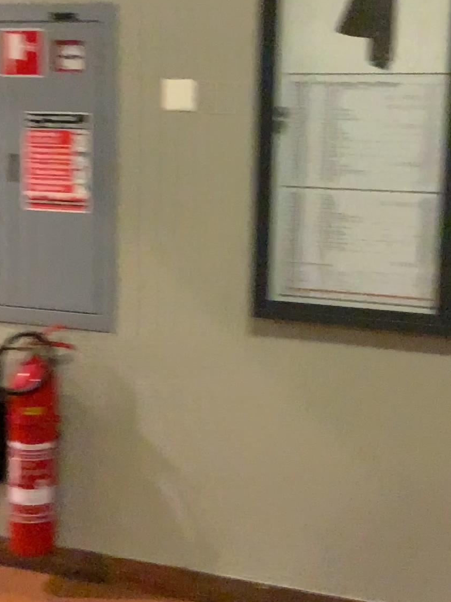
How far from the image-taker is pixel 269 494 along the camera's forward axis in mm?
2487

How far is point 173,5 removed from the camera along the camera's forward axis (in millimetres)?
2302

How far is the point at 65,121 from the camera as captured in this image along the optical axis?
8.02 ft

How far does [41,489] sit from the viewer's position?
265 centimetres

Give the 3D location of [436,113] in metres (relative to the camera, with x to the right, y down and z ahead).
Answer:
(0.54, -0.48, 2.16)

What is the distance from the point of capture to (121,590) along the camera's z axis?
8.58ft

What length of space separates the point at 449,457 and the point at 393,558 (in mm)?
329

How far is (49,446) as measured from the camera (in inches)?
104

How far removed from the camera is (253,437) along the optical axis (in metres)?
2.48

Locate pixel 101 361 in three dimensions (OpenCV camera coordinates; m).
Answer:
(-0.37, 0.18, 2.57)

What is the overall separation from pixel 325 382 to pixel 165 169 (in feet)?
2.44

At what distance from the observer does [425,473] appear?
236 cm

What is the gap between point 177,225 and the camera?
2422mm

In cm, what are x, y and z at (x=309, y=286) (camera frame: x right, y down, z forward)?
(23, -4, 235)

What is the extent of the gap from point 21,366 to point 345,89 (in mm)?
1243

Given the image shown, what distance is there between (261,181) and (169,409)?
28.7 inches
